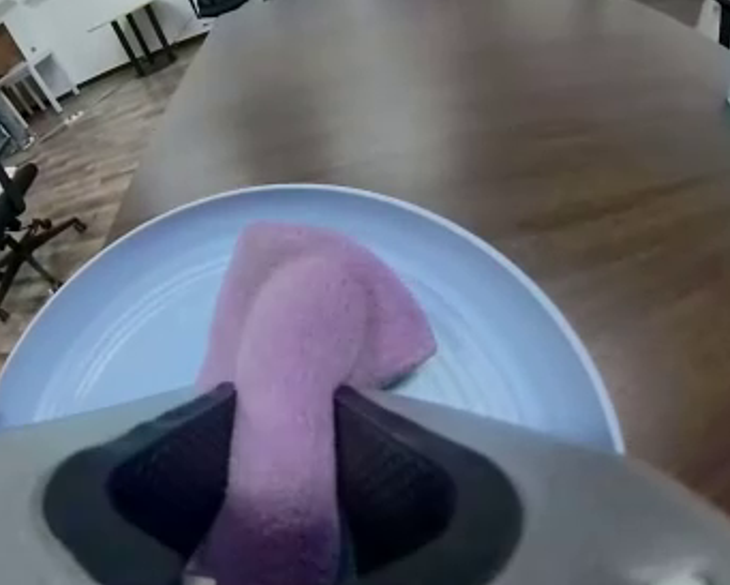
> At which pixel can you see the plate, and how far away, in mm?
(510, 331), 129 mm
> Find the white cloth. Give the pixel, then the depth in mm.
The camera can't see the white cloth from here.
